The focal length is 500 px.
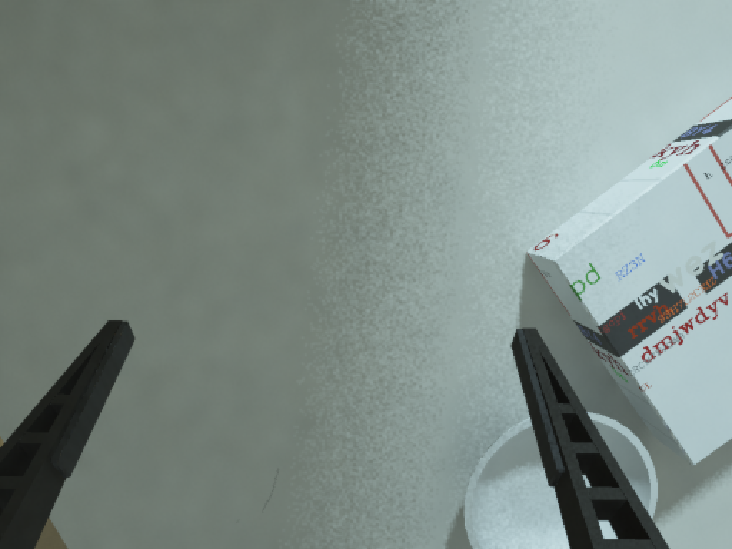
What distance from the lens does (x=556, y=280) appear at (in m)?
0.19

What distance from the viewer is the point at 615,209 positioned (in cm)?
18.1

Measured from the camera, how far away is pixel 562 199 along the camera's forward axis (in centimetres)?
20.2

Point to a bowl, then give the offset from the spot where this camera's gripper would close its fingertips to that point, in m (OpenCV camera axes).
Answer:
[525, 496], offset (0.081, 0.084, 0.097)

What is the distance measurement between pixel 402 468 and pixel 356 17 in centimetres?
18.3

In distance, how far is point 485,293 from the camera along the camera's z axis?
20.6 centimetres

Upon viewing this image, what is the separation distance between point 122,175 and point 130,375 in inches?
3.12

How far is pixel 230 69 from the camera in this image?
0.604 feet

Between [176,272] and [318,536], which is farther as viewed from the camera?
[318,536]

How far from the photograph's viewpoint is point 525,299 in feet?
0.68

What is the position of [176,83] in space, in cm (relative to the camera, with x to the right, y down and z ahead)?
(-7.0, -7.0, 18.4)

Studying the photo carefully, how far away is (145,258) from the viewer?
193mm

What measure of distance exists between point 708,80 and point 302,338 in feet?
0.63

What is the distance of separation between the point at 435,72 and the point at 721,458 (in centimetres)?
21.5

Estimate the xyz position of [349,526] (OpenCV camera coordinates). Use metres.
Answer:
(-0.007, 0.111, 0.220)

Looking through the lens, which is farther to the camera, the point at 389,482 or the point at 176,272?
the point at 389,482

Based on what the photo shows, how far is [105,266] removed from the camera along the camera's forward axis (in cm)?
19.3
